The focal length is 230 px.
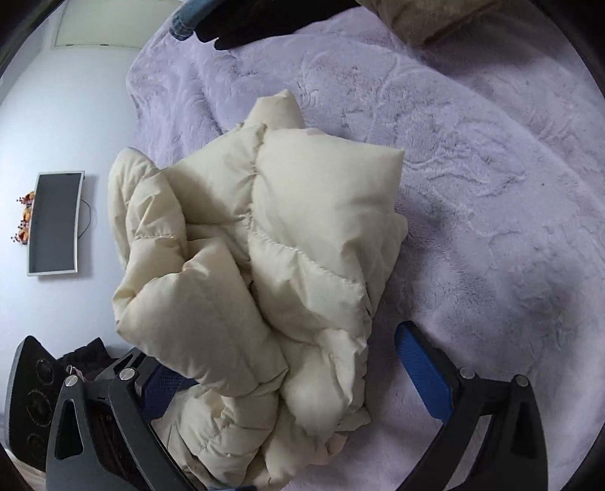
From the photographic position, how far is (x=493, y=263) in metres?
0.078

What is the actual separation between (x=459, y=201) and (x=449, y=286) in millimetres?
41

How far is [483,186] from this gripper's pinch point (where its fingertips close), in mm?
121

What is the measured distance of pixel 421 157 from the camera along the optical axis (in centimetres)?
9.4

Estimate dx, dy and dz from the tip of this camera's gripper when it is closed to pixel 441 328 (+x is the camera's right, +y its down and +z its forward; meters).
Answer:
(0.073, 0.000, -0.032)

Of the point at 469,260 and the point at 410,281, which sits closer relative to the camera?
the point at 469,260

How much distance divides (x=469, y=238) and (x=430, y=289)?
0.032 meters

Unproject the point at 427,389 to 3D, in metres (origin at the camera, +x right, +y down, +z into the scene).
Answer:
(0.055, 0.056, 0.074)

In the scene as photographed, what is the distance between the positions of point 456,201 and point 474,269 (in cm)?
3.3

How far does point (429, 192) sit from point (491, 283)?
54mm

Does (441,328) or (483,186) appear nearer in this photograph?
(483,186)

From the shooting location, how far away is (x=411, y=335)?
0.098 metres

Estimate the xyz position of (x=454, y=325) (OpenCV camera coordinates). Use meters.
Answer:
(0.079, 0.034, 0.093)

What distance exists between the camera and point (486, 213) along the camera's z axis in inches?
3.10

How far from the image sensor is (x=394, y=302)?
116mm

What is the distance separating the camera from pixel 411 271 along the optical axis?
10.7 centimetres

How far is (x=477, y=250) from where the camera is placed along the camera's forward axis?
0.083 meters

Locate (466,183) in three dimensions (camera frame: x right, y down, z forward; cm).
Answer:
(7.9, -3.4, 8.3)

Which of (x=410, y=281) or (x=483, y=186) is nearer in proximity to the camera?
(x=483, y=186)

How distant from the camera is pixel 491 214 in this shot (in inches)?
3.04

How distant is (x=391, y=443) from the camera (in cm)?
12.0

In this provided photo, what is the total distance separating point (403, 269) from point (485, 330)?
0.057 metres

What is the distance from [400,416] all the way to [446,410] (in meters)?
0.084
